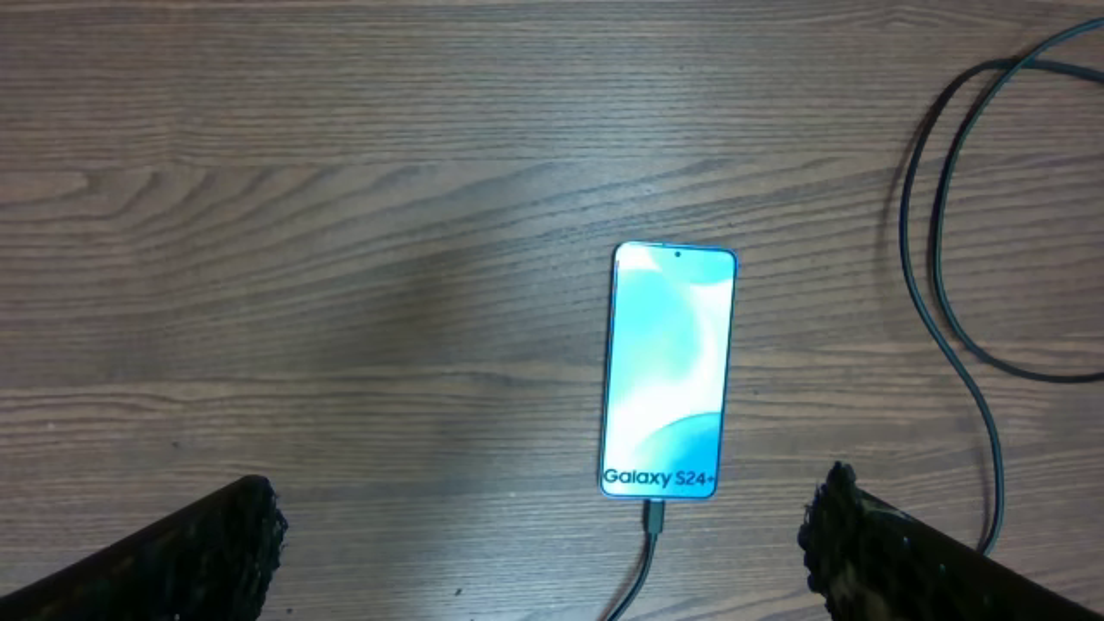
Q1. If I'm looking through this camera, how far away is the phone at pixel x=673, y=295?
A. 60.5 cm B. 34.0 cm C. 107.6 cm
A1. B

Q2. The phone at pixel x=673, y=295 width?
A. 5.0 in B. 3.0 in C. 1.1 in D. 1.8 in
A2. B

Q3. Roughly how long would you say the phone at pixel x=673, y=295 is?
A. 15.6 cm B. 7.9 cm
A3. A

